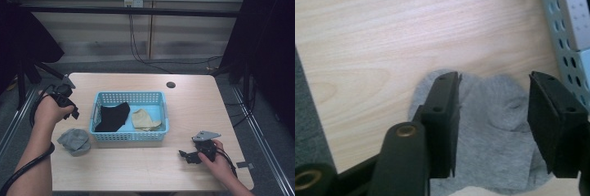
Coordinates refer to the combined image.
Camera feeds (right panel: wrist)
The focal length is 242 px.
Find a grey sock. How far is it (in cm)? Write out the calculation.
Position in the image: (497, 131)
Edge pixels: (482, 78), (491, 191)
Apparent size = √((491 - 482)² + (191 - 78)²) = 113 px
Real size ≈ 10.5 cm
Depth = focal length × real size / apparent size = 242 × 10.5 / 113 = 22.5 cm
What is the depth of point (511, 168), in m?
0.22
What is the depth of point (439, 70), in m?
0.21
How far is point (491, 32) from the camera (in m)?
0.21
